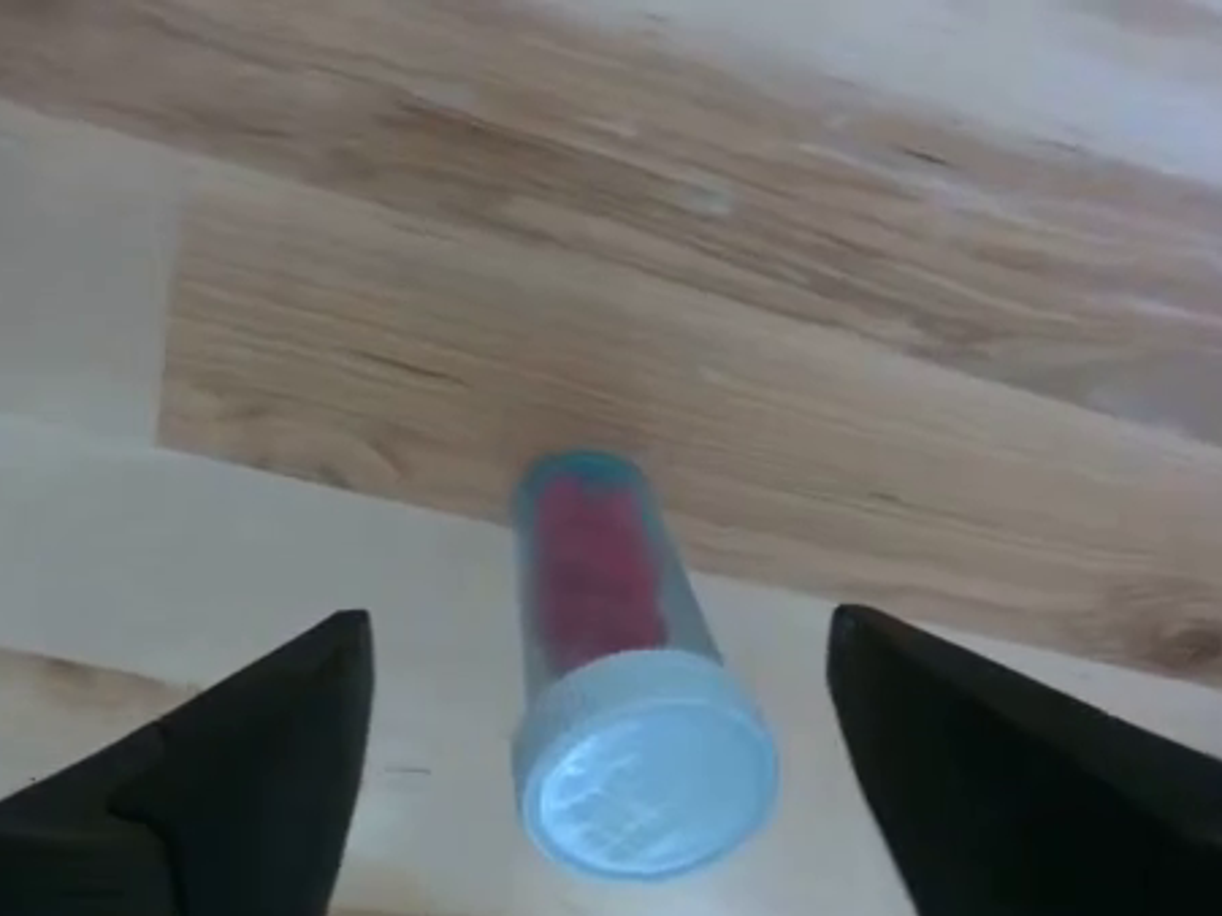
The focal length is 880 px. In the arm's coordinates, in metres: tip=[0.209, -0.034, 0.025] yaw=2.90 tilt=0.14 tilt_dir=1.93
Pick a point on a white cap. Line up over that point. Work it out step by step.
White cap: pixel (627, 711)
Where the gripper would land: (601, 649)
Error right in the image ≈ -0.002 m
Error up in the image ≈ 0.013 m (measured parallel to the ground, though from here the point appears below the landing spot)
Image right, in the arm's axes = (cos(yaw), sin(yaw)) = (cos(2.90), sin(2.90)) = (-0.971, 0.239)
Image up, in the arm's axes = (-sin(yaw), cos(yaw)) = (-0.239, -0.971)
Move = error right × image right + error up × image up = -0.002 × (-0.971, 0.239) + 0.013 × (-0.239, -0.971) = (-0.001, -0.013) m
Goal = tip + move = (0.209, -0.034) + (-0.001, -0.013) = (0.208, -0.047) m
Length of the move = √((-0.001)² + (-0.013)²) = 0.013 m
Already lined up (within 0.02 m)? 0.013 < 0.02, so yes
